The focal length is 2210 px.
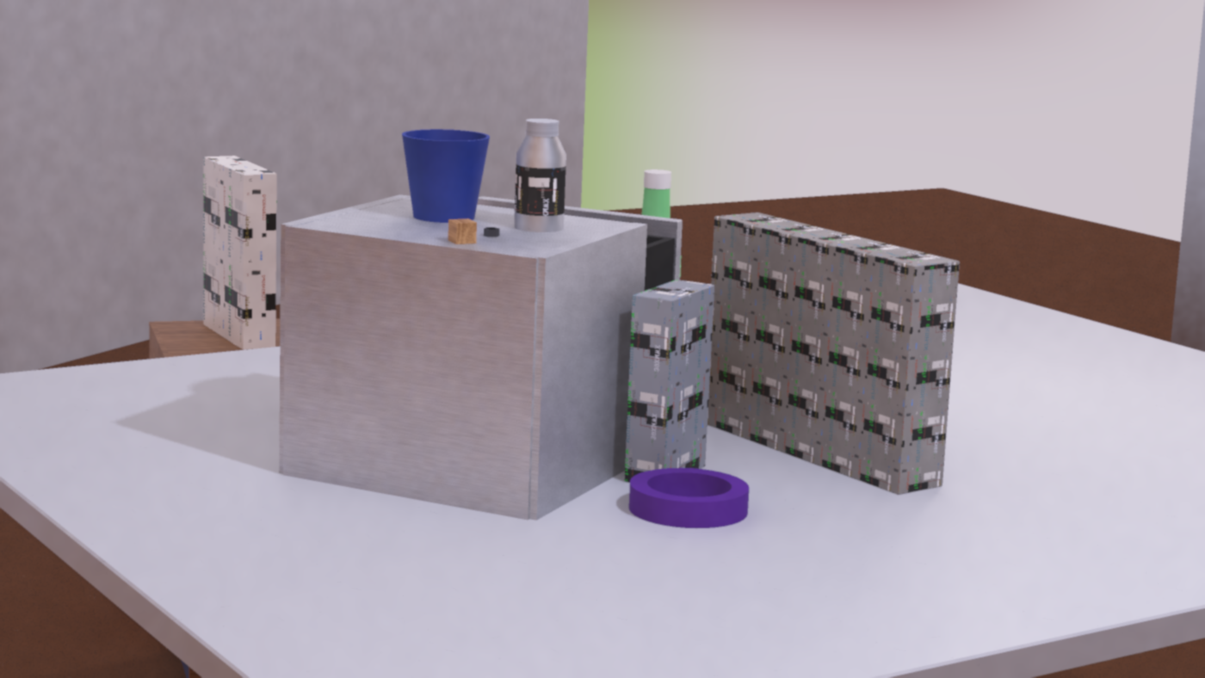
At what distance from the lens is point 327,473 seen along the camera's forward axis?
2026 mm

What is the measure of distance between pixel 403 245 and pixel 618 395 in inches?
10.38

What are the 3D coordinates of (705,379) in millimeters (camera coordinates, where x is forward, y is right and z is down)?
(2103, 98, 38)

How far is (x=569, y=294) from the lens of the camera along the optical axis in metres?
1.945

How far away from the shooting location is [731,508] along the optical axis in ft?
6.396

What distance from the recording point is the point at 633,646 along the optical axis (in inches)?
64.97

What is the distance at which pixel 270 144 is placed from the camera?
19.033 ft

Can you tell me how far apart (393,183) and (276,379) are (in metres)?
3.980

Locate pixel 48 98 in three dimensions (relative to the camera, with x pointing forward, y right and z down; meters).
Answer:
(5.036, -1.259, -0.547)

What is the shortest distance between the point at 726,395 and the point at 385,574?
571mm

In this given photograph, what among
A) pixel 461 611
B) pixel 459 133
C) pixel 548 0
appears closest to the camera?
pixel 461 611

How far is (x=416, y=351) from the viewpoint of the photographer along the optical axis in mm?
1961

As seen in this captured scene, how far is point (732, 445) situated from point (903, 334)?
0.254 m

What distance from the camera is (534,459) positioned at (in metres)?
1.934

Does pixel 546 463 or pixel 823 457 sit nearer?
pixel 546 463

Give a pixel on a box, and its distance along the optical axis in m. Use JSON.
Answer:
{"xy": [833, 348], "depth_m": 2.115}

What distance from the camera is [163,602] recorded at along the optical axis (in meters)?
1.702

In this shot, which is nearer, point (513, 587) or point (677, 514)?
point (513, 587)
